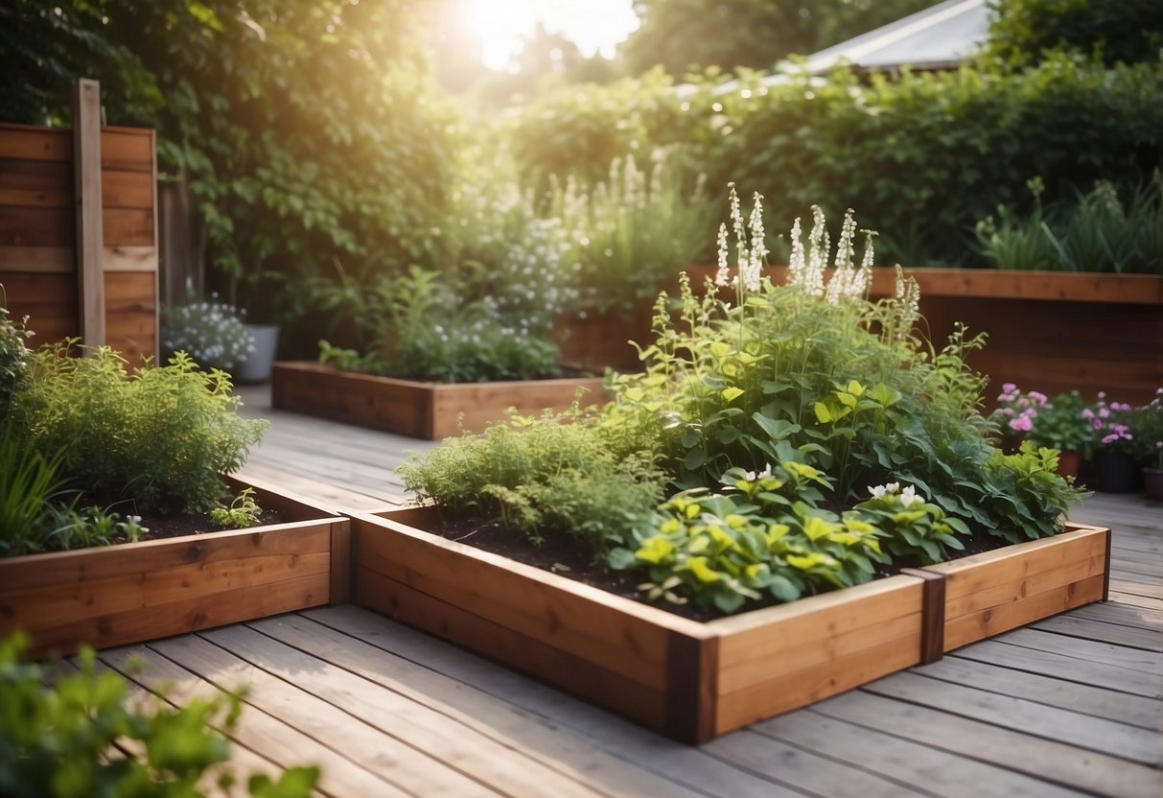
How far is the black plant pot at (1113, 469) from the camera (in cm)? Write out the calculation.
Edge pixels: (1115, 449), (1115, 493)
Actual size ≈ 19.4 cm
Size in pixels = 493 - 449 = 44 px
Focal length ≈ 1110 px
Distance = focal length * actual size / size in pixels = 1110 * 19.4 / 44 = 489.4 cm
